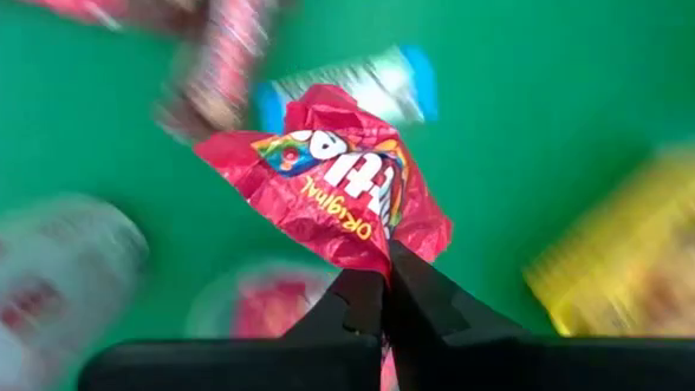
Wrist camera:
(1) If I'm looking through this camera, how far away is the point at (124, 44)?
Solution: Roughly 19.4 cm from the viewpoint.
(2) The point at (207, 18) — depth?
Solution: I'd estimate 18.4 cm.
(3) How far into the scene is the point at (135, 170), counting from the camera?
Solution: Its depth is about 20.6 cm.
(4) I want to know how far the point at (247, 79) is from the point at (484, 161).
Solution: Roughly 14.6 cm.
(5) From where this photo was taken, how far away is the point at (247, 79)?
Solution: Roughly 19.2 cm from the viewpoint.
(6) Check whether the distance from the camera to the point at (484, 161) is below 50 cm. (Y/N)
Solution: Y.
